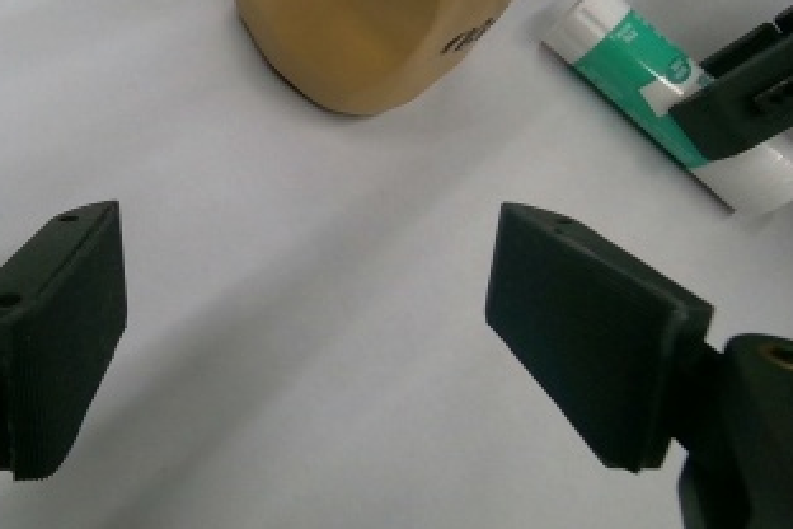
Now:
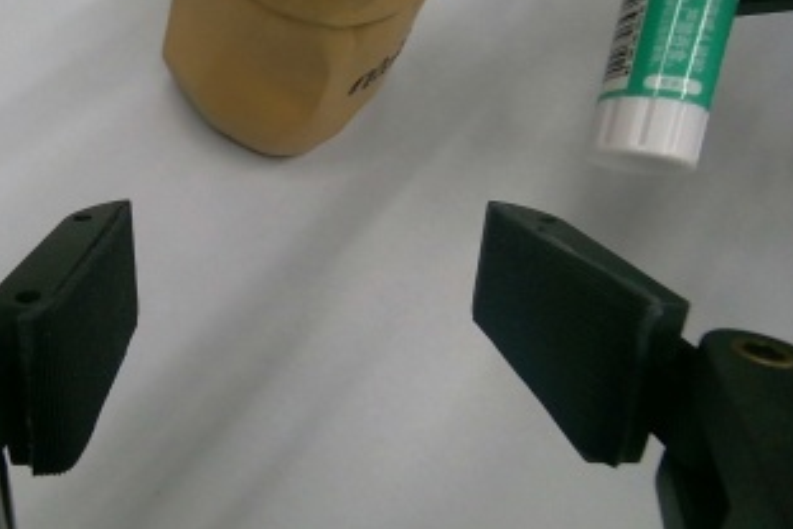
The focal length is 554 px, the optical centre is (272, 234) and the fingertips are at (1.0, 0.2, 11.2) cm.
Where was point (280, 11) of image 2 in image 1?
out of view
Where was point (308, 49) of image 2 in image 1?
out of view
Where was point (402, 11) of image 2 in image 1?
out of view
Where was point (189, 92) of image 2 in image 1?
[253, 27]
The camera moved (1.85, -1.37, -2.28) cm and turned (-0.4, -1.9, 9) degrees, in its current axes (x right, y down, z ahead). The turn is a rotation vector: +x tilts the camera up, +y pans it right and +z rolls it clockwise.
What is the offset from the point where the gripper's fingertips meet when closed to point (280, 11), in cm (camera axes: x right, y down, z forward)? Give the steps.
Same point in image 1: out of view, so can't triangulate
Depth by eye ≈ 13.7 cm
Right of the camera = (x - centre x) * depth / focal length = (280 - 272) * 13.7 / 554 = 0.2 cm
Down from the camera = (y - centre y) * depth / focal length = (11 - 234) * 13.7 / 554 = -5.5 cm
Offset = (right, down, depth) - fingertips = (0.2, -5.5, 13.7) - (1.0, 0.2, 11.2) = (-0.8, -5.7, 2.5) cm
Would closing now pinch that exact spot? no
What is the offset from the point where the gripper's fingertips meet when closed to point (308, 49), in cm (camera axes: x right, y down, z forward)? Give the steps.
Same point in image 1: out of view, so can't triangulate
Depth by eye ≈ 14.5 cm
Right of the camera = (x - centre x) * depth / focal length = (308 - 272) * 14.5 / 554 = 0.9 cm
Down from the camera = (y - centre y) * depth / focal length = (49 - 234) * 14.5 / 554 = -4.8 cm
Offset = (right, down, depth) - fingertips = (0.9, -4.8, 14.5) - (1.0, 0.2, 11.2) = (-0.1, -5.0, 3.3) cm
Would closing now pinch that exact spot? no
